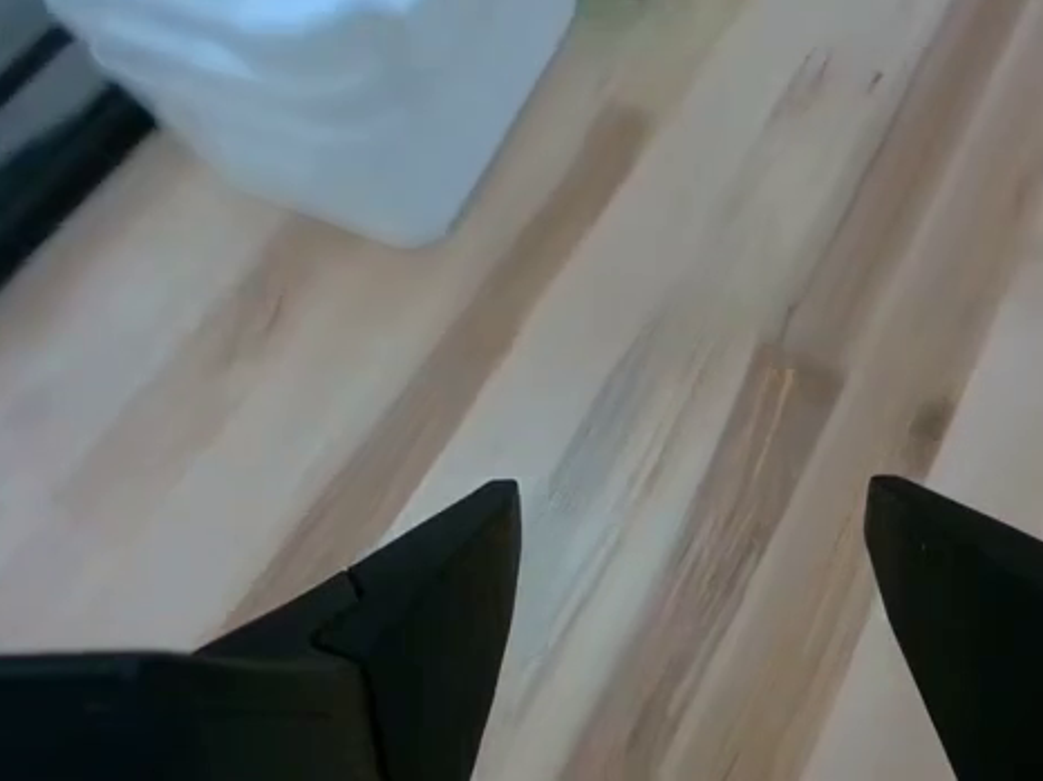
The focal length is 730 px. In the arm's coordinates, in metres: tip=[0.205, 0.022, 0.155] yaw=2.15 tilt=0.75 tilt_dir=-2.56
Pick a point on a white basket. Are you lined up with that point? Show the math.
White basket: pixel (332, 88)
Where the gripper would land if lowered straight down: (658, 621)
Offset right in the image: about -0.114 m
Offset up in the image: about 0.169 m
Image right, in the arm's axes = (cos(yaw), sin(yaw)) = (cos(2.15), sin(2.15)) = (-0.547, 0.837)
Image up, in the arm's axes = (-sin(yaw), cos(yaw)) = (-0.837, -0.547)
Move = offset right * image right + offset up * image up = -0.114 * (-0.547, 0.837) + 0.169 * (-0.837, -0.547) = (-0.079, -0.188) m
Target = tip + move = (0.205, 0.022) + (-0.079, -0.188) = (0.126, -0.166) m
Distance to move = sqrt((-0.079)^2 + (-0.188)^2) = 0.204 m
Lined up (within 0.02 m)? 0.204 >= 0.02, so no
